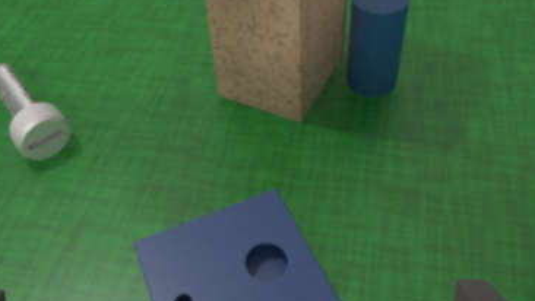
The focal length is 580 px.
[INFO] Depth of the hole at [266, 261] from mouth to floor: 0.007 m
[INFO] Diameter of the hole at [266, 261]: 0.015 m
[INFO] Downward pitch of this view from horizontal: 49 degrees
